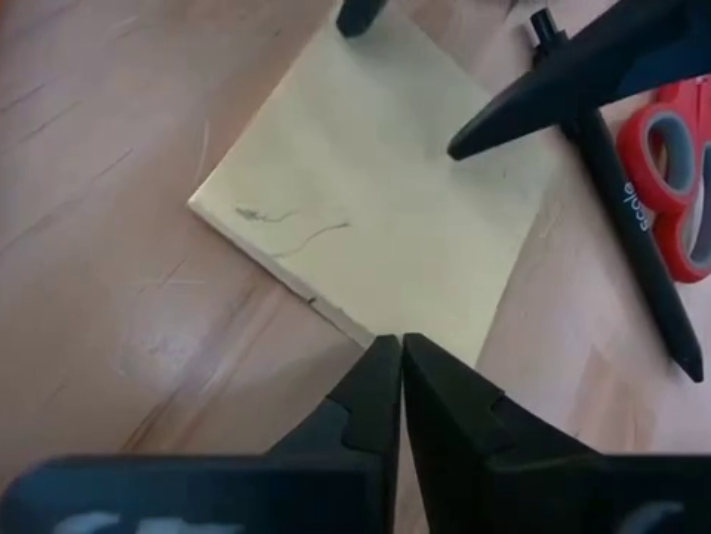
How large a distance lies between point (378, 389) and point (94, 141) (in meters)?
0.063

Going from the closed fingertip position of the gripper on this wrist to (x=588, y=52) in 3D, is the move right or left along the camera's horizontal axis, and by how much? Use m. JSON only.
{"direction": "right", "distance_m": 0.034}

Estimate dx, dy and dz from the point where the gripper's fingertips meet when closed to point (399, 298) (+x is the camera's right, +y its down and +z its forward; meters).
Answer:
(0.000, -0.013, 0.002)

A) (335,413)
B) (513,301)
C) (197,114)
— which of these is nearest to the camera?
(335,413)

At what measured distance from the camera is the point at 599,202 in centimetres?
17.1

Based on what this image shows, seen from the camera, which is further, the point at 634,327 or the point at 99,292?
the point at 634,327

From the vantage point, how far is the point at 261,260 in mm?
94

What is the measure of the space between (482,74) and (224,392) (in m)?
0.117

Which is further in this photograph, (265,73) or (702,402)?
(702,402)

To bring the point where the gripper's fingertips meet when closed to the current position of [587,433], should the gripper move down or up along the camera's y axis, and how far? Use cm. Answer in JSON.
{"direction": "down", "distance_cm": 3.2}

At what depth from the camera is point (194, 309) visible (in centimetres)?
8.6

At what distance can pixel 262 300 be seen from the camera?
9.3cm

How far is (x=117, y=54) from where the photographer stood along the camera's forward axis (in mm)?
84

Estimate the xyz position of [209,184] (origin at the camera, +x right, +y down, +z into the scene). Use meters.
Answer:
(-0.028, -0.016, 0.091)

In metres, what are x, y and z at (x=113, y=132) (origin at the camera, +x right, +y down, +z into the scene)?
(-0.042, -0.023, 0.082)

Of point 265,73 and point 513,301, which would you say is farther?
point 513,301

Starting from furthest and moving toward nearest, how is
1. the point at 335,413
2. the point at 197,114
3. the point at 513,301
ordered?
the point at 513,301, the point at 197,114, the point at 335,413

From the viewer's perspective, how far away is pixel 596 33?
91 mm

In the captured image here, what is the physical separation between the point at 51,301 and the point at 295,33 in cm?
7.5

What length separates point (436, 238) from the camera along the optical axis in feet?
0.403

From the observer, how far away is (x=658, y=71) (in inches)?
3.59

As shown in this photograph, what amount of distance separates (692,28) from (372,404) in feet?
0.277

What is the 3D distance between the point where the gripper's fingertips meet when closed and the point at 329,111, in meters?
0.058

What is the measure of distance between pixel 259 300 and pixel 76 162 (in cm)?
3.9

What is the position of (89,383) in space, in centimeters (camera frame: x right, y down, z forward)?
(-4.2, 1.8, 7.4)

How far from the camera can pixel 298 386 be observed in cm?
9.3
